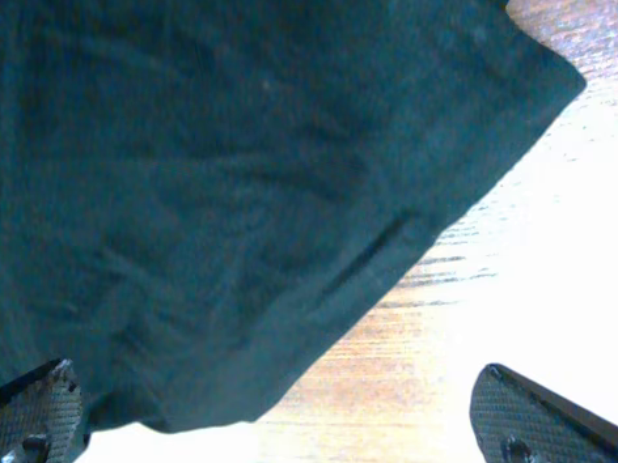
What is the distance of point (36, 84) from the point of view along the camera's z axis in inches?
6.91

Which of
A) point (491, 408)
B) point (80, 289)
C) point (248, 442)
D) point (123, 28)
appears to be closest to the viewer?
point (491, 408)

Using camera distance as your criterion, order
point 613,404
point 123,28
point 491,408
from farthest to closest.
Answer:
point 613,404, point 123,28, point 491,408

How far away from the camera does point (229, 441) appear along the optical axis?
249mm

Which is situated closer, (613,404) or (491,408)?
(491,408)

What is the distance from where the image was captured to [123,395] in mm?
247

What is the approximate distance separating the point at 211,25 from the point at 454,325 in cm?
15.5

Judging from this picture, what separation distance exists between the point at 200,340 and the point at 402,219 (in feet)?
0.388

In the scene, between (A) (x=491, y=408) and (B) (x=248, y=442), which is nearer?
(A) (x=491, y=408)

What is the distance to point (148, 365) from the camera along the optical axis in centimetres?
23.2

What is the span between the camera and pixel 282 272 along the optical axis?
18.5 cm

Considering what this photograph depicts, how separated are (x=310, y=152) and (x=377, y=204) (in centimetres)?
3.3

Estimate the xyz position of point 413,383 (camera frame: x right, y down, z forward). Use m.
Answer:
(0.049, 0.072, 0.204)

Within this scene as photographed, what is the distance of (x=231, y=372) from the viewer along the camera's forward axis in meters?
0.221

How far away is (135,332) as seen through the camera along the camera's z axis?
0.223 metres

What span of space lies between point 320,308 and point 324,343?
0.021m

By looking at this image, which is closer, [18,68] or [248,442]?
[18,68]

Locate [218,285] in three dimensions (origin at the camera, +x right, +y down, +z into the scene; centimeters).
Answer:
(-4.3, 2.5, 19.6)

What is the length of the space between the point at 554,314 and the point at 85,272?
217mm

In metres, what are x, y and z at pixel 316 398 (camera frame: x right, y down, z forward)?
(0.003, 0.086, 0.220)

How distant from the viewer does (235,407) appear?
0.234 meters

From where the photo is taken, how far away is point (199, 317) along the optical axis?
0.675ft

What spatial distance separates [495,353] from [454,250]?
0.053 m
